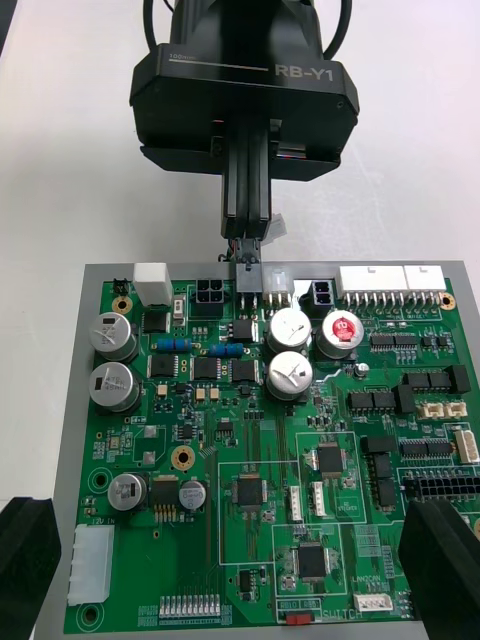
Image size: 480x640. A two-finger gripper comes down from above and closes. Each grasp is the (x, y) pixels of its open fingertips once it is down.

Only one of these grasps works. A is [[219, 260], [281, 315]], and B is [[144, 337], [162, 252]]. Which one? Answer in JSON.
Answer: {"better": "B", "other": "misses"}

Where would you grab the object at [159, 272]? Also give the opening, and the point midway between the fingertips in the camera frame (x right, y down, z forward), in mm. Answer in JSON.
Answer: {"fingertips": [[119, 294], [191, 292]], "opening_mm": 33, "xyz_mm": [-37, -13, 183]}

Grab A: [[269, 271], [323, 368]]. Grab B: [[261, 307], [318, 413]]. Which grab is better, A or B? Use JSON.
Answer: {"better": "B", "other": "slips"}

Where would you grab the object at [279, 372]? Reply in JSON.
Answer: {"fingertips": [[247, 300], [326, 426]]}

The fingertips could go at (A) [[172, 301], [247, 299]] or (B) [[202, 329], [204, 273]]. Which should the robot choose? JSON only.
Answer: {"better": "B", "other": "blocked"}

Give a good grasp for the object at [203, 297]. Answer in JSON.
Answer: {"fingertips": [[206, 351], [208, 255]]}

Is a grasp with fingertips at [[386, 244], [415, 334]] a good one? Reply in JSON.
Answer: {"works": true}

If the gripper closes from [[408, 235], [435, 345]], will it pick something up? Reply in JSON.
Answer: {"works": true}

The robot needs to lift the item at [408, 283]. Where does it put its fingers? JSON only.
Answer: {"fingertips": [[386, 329], [389, 251]]}

